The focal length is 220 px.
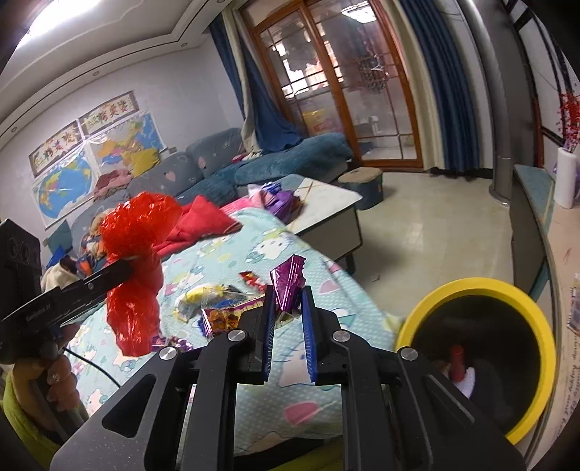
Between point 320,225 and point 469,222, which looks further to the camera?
point 469,222

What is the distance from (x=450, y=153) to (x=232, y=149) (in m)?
2.641

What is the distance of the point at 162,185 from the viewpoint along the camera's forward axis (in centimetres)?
232.4

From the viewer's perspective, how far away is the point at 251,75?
2.160 meters

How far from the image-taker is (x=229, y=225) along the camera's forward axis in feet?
1.934

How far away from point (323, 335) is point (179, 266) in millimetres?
551

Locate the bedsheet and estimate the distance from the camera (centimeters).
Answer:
[253,246], 48.9 centimeters

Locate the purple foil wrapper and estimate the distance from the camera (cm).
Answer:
[288,283], 12.2 cm

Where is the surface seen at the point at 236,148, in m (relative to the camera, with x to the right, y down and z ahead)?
(-0.731, -1.255, 2.887)

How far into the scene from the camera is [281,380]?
0.673ft

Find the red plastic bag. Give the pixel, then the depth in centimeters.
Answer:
(137, 232), 14.5 centimeters

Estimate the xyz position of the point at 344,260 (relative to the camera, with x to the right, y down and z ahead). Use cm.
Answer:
(27.2, 10.7, 104.9)

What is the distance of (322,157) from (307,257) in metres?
1.732

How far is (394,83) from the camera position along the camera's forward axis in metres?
1.584

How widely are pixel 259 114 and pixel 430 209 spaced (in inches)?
84.43

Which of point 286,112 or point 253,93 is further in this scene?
point 286,112

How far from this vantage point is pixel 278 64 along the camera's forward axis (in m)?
2.184

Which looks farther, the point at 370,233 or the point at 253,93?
the point at 253,93

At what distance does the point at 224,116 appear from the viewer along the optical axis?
120.93 inches

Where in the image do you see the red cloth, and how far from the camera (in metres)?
(203, 221), 0.607 metres

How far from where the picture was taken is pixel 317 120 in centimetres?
241.5
